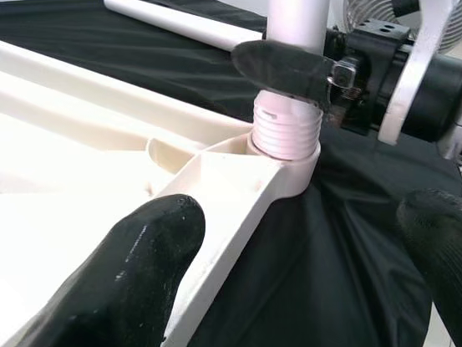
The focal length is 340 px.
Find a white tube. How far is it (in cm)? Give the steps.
Location: (221, 35)
Edge pixels: (178, 34), (184, 13)
Size in the image = sqrt((184 - 178)^2 + (34 - 13)^2) = 22 px
Actual size: about 2.8 cm
Distance from the camera = focal length * actual size / size in the image = 340 * 2.8 / 22 = 43.3 cm
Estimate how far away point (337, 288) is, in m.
0.19
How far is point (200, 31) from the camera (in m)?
0.43
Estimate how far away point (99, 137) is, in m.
0.26
